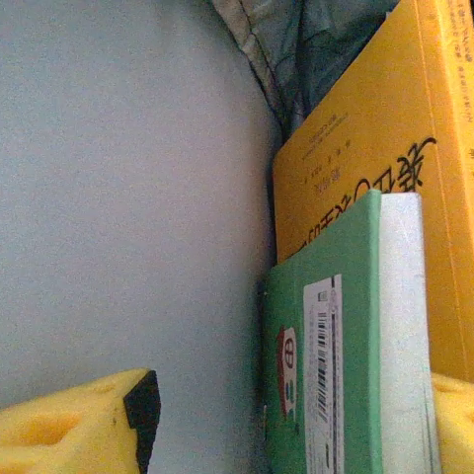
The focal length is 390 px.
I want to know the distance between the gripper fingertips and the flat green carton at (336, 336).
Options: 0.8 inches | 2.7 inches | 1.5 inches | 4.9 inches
0.8 inches

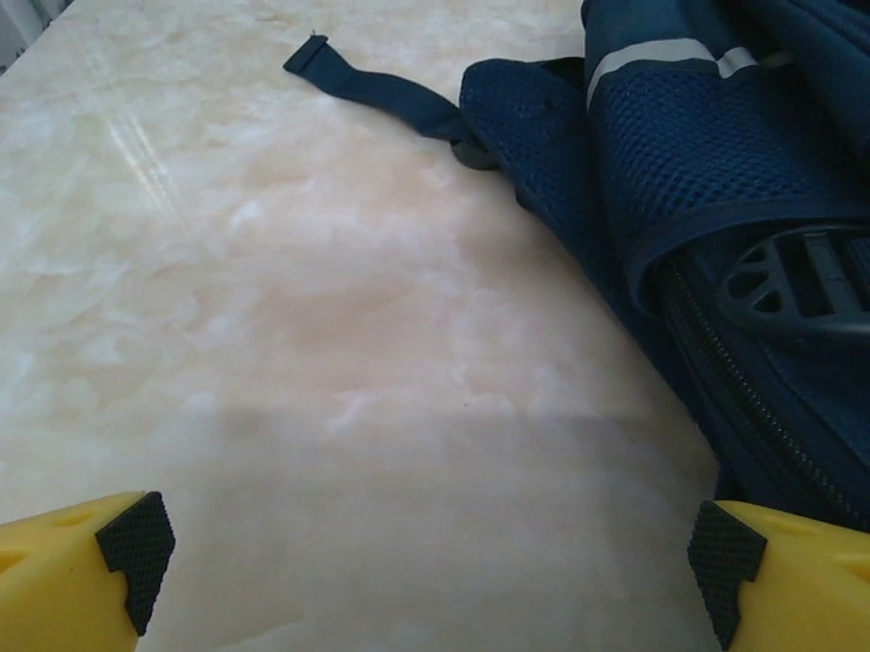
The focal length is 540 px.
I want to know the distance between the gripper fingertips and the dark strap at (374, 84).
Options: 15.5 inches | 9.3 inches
9.3 inches

